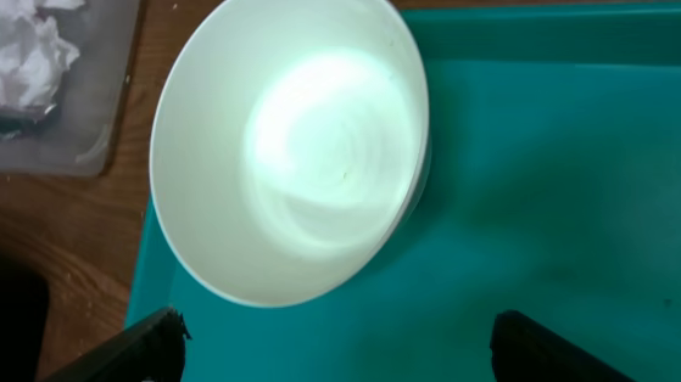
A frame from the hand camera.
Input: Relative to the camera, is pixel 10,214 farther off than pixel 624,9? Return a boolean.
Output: true
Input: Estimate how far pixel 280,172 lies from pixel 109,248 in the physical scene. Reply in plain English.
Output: Just about 155 millimetres.
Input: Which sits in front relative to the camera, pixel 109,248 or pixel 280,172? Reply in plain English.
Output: Going with pixel 280,172.
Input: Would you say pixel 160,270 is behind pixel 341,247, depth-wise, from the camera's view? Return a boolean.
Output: true
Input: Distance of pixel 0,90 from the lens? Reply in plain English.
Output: The camera is 280 millimetres from pixel 0,90.
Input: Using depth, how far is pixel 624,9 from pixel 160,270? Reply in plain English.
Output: ~237 millimetres
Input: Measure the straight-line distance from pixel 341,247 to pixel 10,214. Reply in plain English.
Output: 319 millimetres or so.
